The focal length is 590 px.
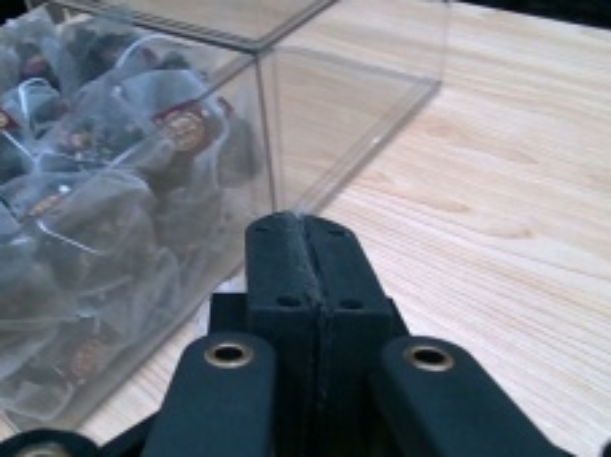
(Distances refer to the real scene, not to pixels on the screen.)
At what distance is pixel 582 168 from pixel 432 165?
80mm

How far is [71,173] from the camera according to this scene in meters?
0.211

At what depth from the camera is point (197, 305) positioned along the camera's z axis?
0.267 metres

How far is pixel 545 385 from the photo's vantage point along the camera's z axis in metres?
0.238

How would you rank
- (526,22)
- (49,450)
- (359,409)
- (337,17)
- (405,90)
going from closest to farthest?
(49,450)
(359,409)
(337,17)
(405,90)
(526,22)

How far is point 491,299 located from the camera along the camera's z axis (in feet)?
0.888

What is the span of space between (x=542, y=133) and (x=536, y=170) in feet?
0.123

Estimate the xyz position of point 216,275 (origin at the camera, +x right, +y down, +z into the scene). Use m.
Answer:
(-0.042, 0.022, 0.270)

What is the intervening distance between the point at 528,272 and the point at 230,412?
24.5 cm

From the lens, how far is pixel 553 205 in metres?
0.315

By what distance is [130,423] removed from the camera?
0.229 m

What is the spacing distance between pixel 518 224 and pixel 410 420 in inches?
10.21

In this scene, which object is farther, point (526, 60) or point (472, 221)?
point (526, 60)

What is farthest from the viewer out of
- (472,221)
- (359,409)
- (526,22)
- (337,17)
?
(526,22)

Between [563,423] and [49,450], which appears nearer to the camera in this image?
[49,450]

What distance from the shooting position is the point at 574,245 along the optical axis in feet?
0.965

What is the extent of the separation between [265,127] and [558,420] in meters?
0.162

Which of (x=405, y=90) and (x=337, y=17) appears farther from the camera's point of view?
(x=405, y=90)

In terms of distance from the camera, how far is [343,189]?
33.3cm

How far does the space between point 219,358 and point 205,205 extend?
175 mm

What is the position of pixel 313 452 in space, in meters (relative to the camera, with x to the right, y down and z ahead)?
(0.001, 0.033, 0.085)

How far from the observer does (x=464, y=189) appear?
328 millimetres

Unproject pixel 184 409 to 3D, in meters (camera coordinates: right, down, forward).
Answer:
(-0.013, 0.020, 0.062)
